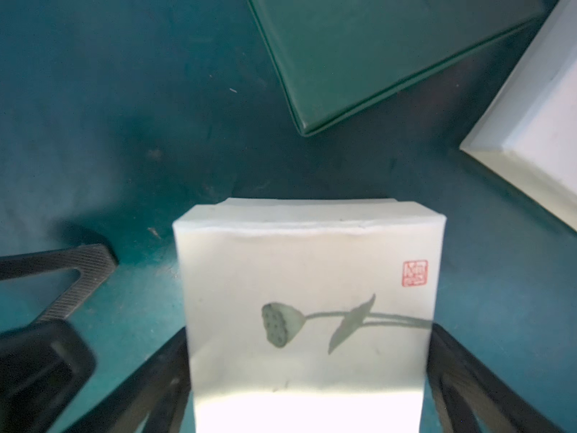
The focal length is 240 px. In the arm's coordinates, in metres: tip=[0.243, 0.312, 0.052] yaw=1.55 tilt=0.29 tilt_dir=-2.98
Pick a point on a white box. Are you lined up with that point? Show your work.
White box: pixel (307, 308)
Going straight down, the gripper lands at: (305, 347)
Gap right in the picture ≈ 0.002 m
Gap up in the picture ≈ 0.022 m
Picture right, in the arm's axes = (cos(yaw), sin(yaw)) = (cos(1.55), sin(1.55)) = (0.021, 1.000)
Picture up, in the arm's axes = (-sin(yaw), cos(yaw)) = (-1.000, 0.021)
Move = gap right * picture right + gap up * picture up = 0.002 * (0.021, 1.000) + 0.022 * (-1.000, 0.021) = (-0.022, 0.002) m
Goal = tip + move = (0.243, 0.312) + (-0.022, 0.002) = (0.221, 0.314) m
Length of the move = sqrt((-0.022)^2 + 0.002^2) = 0.022 m
Lined up (within 0.02 m)? 0.022 >= 0.02, so no
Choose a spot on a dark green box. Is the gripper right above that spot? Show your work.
Dark green box: pixel (370, 55)
Going straight down, the gripper lands at: (305, 347)
Gap right in the picture ≈ 0.021 m
Gap up in the picture ≈ 0.099 m
Picture right, in the arm's axes = (cos(yaw), sin(yaw)) = (cos(1.55), sin(1.55)) = (0.021, 1.000)
Picture up, in the arm's axes = (-sin(yaw), cos(yaw)) = (-1.000, 0.021)
Move = gap right * picture right + gap up * picture up = 0.021 * (0.021, 1.000) + 0.099 * (-1.000, 0.021) = (-0.099, 0.023) m
Goal = tip + move = (0.243, 0.312) + (-0.099, 0.023) = (0.144, 0.335) m
Length of the move = sqrt((-0.099)^2 + 0.023^2) = 0.102 m
Lined up (within 0.02 m)? 0.102 >= 0.02, so no
